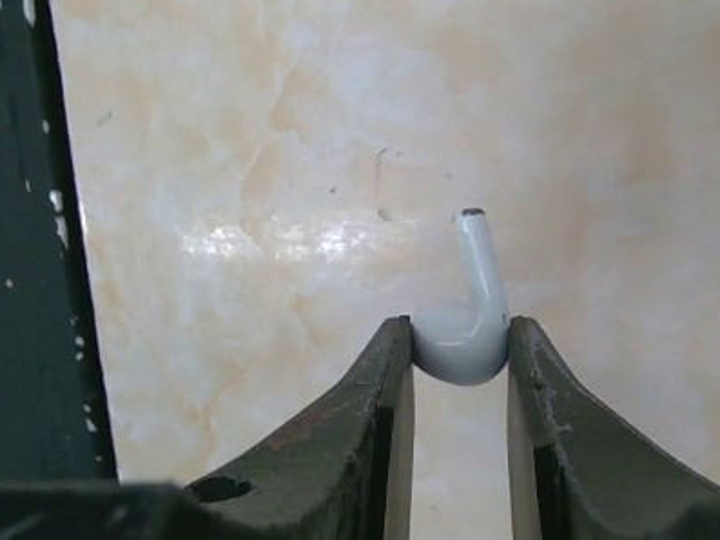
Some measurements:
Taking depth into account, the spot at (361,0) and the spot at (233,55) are 4.0 centimetres apart.
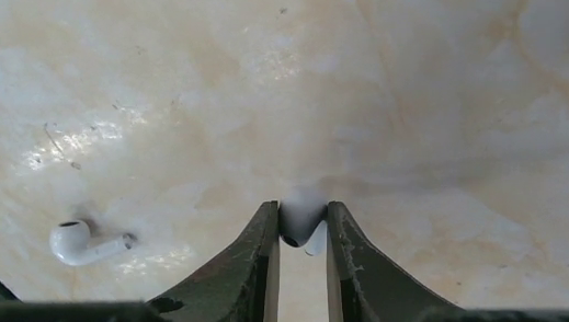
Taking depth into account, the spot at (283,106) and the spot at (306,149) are 1.7 centimetres apart.
